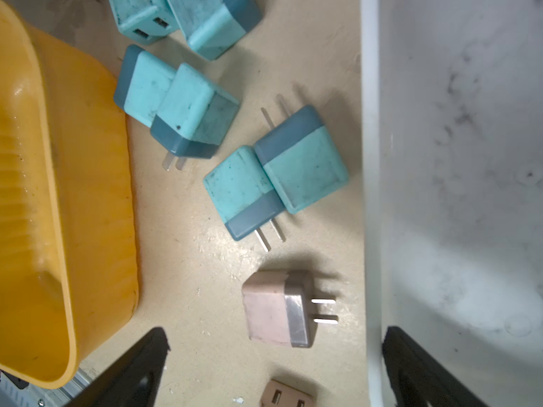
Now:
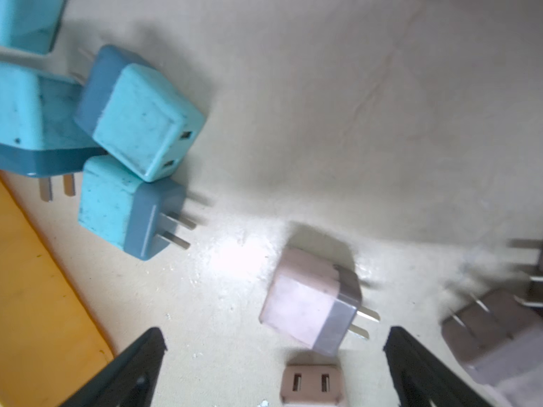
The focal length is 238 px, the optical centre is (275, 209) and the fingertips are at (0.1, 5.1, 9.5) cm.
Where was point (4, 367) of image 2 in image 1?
[80, 275]
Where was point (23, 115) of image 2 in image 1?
[191, 113]
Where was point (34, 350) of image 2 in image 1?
[99, 271]
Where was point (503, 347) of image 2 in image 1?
out of view
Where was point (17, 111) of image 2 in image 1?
[190, 109]
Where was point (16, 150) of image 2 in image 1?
[173, 133]
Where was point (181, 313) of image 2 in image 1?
[210, 294]
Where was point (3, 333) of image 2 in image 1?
[88, 248]
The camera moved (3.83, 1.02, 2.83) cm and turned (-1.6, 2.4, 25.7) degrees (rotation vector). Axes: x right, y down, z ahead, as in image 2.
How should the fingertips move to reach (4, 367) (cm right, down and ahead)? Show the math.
In image 1: (80, 275)
Lens distortion: small
Corrected for the turn = (80, 275) rotated by (1.6, -2.4, -25.7) degrees = (114, 352)
Disparity in x = 114 - 4 = 110 px
Pixels from centre = 114 - 275 = -161 px
Depth = (focal length * move right - pixels from centre * move ahead) / disparity = (238 * 3.83 - (-161) * 2.83) / 110 = (911.54 - (-455.63)) / 110 = 1367.17 / 110 = 12.4 cm
Right of the camera: about -14.2 cm
Down from the camera: about 7.7 cm
Offset = (right, down, depth) - fingertips = (-14.2, 7.7, 12.4) - (0.1, 5.1, 9.5) = (-14.3, 2.6, 2.9) cm
If I closed now, would that point be between the fingertips? no
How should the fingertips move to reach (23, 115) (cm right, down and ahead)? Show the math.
In image 1: (191, 113)
Lens distortion: small
Corrected for the turn = (191, 113) rotated by (1.6, -2.4, -25.7) degrees = (143, 153)
Disparity in x = 143 - 23 = 120 px
Pixels from centre = 143 - 275 = -132 px
Depth = (focal length * move right - pixels from centre * move ahead) / disparity = (238 * 3.83 - (-132) * 2.83) / 120 = (911.54 - (-373.56)) / 120 = 1285.1 / 120 = 10.7 cm
Right of the camera: about -11.4 cm
Down from the camera: about -4.0 cm
Offset = (right, down, depth) - fingertips = (-11.4, -4.0, 10.7) - (0.1, 5.1, 9.5) = (-11.5, -9.1, 1.2) cm
If I closed now, would that point be between the fingertips? no
